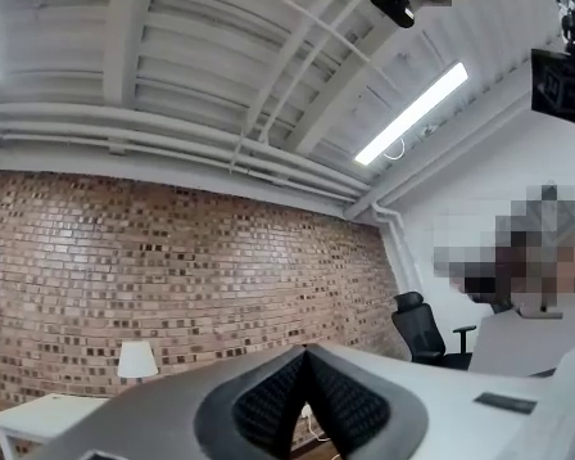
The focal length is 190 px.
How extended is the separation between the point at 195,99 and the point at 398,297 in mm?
2586

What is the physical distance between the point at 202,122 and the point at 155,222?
40.01 inches

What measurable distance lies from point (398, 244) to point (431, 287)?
0.73 metres

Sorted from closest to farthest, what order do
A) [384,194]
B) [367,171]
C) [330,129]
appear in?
[330,129] < [384,194] < [367,171]

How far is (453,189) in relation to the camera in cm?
200.5

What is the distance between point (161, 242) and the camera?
1277 mm

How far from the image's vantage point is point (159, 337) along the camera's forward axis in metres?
0.99

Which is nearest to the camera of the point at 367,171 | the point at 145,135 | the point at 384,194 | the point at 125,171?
the point at 145,135

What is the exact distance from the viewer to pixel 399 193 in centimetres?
220.2

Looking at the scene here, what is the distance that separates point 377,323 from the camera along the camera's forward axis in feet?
6.59

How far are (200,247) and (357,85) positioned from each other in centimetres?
171.7

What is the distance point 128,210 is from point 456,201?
3.42 meters

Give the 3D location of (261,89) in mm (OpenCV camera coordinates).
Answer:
(-201, -1056, 1290)

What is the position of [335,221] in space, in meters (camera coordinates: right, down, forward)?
(0.624, -0.114, 2.461)

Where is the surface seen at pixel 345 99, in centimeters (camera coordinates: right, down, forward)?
(44.7, -103.8, 135.1)

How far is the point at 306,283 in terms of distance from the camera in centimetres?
176.9

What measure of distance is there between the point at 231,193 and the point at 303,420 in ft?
6.79

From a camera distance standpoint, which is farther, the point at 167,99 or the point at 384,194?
the point at 384,194

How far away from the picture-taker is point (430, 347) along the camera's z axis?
127.9 centimetres

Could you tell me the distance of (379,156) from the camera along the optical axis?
7.724 ft

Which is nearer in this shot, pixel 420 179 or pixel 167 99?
pixel 167 99

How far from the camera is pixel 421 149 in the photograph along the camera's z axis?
1849 mm

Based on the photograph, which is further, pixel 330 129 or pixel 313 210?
pixel 313 210
